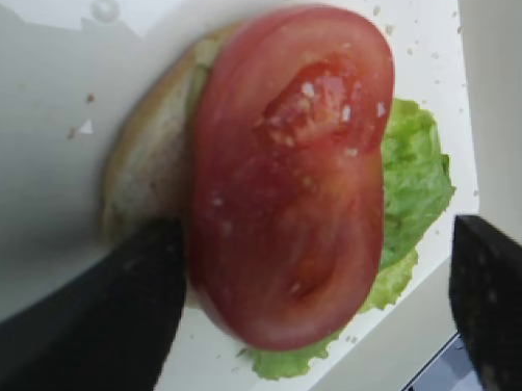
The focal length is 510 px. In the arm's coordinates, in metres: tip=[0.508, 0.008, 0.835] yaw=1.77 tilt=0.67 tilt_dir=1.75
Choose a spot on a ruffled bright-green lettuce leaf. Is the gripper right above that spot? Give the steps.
Ruffled bright-green lettuce leaf: at (413, 175)
Spot straight below the gripper: (286, 229)
Offset right in the image ~ 0.055 m
Offset up in the image ~ -0.004 m
Image right, in the arm's axes = (cos(yaw), sin(yaw)) = (cos(1.77), sin(1.77)) = (-0.198, 0.980)
Image up, in the arm's axes = (-sin(yaw), cos(yaw)) = (-0.980, -0.198)
Move = offset right * image right + offset up * image up = 0.055 * (-0.198, 0.980) + (-0.004) * (-0.980, -0.198) = (-0.007, 0.055) m
Target = tip + move = (0.508, 0.008) + (-0.007, 0.055) = (0.501, 0.063) m
Distance to move = sqrt((-0.007)**2 + 0.055**2) = 0.055 m
Lined up (within 0.02 m)? 0.055 >= 0.02, so no
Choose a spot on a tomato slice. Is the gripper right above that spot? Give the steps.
Tomato slice: at (294, 175)
Spot straight below the gripper: (286, 229)
Offset right in the image ~ 0.006 m
Offset up in the image ~ 0.012 m
Image right, in the arm's axes = (cos(yaw), sin(yaw)) = (cos(1.77), sin(1.77)) = (-0.198, 0.980)
Image up, in the arm's axes = (-sin(yaw), cos(yaw)) = (-0.980, -0.198)
Move = offset right * image right + offset up * image up = 0.006 * (-0.198, 0.980) + 0.012 * (-0.980, -0.198) = (-0.013, 0.004) m
Target = tip + move = (0.508, 0.008) + (-0.013, 0.004) = (0.495, 0.012) m
Distance to move = sqrt((-0.013)**2 + 0.004**2) = 0.014 m
Lined up (within 0.02 m)? 0.014 < 0.02, so yes
